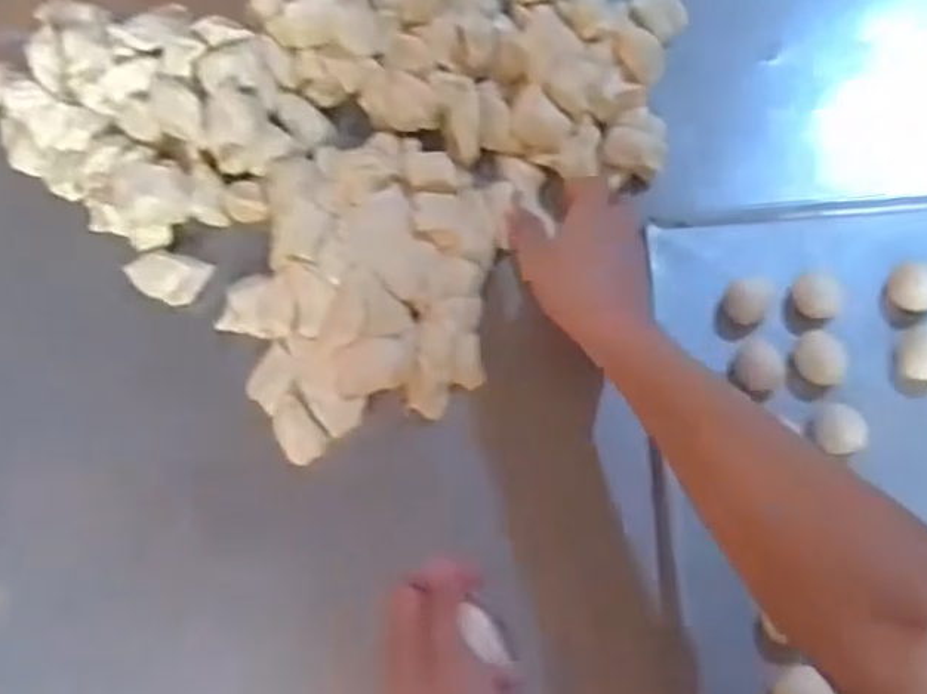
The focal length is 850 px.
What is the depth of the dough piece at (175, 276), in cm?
63.2
